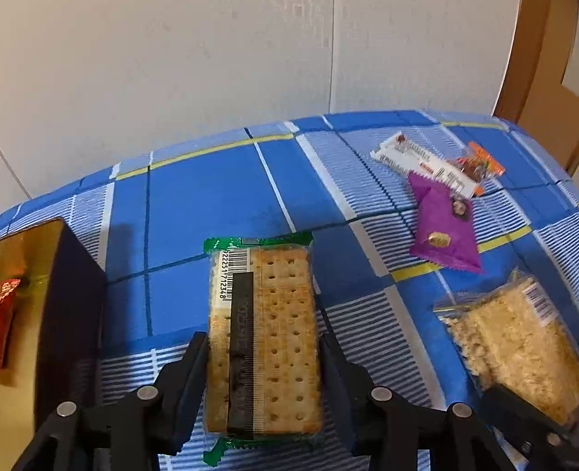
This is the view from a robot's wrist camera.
Operator: Next: depth of the point at (233, 289) minus depth of the point at (299, 393).
Robot: Measured from the camera, the point at (233, 289) sits behind the point at (299, 393) by 28 millimeters.
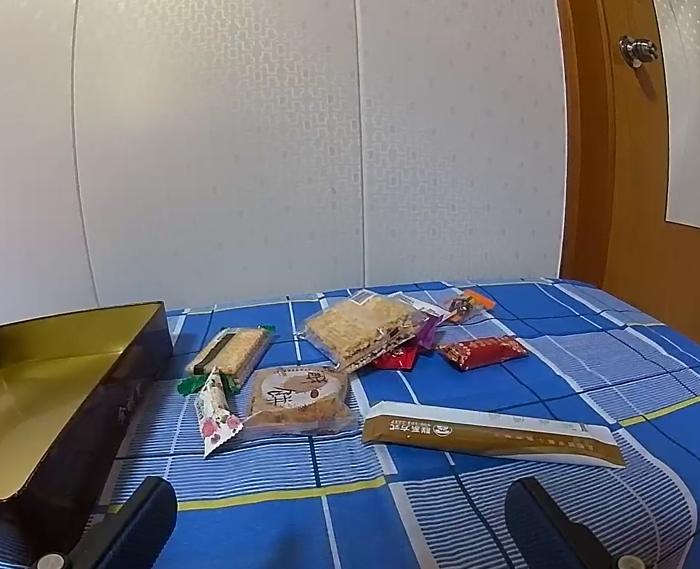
Operator: Next: depth of the point at (572, 304) minus depth of the point at (591, 372).
Robot: Measured from the camera, the point at (572, 304) sits behind the point at (591, 372) by 167 millimeters.
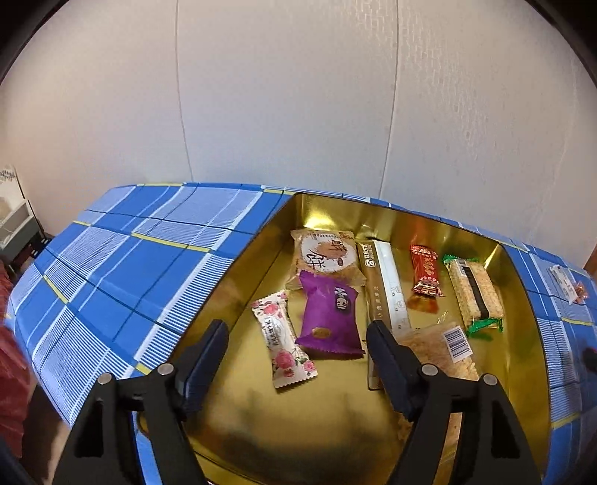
Operator: Next: depth of the point at (360, 169) minus depth of the point at (359, 85).
Robot: Measured from the camera, the point at (360, 169) sits behind the point at (359, 85) by 94 millimeters.
